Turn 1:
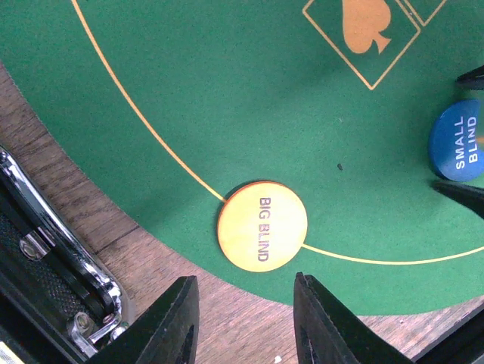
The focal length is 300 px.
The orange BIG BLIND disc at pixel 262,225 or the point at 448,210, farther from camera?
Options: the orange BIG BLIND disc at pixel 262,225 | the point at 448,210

the point at 448,210

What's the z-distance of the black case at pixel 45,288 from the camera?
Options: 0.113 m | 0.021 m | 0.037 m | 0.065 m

0.113 m

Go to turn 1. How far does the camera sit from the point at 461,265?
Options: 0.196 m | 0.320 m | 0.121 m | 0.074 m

0.196 m

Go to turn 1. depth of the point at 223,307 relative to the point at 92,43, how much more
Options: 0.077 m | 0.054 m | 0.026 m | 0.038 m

0.038 m

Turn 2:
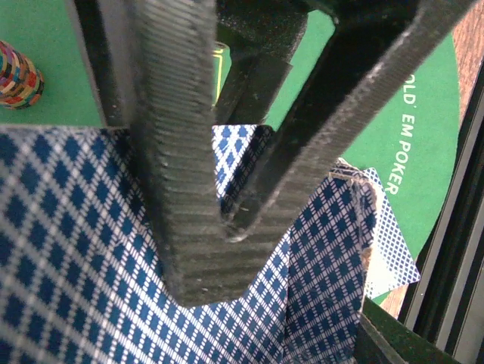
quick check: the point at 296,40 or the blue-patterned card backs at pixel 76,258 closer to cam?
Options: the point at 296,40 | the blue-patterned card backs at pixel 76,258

the blue-patterned card backs at pixel 76,258

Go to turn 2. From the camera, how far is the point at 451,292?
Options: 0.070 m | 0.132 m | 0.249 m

0.249 m

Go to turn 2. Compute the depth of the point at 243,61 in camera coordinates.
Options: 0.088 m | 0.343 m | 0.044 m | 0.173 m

0.088 m

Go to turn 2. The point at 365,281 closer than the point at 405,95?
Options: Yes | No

Yes

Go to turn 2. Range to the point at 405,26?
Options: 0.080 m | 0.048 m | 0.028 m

0.048 m

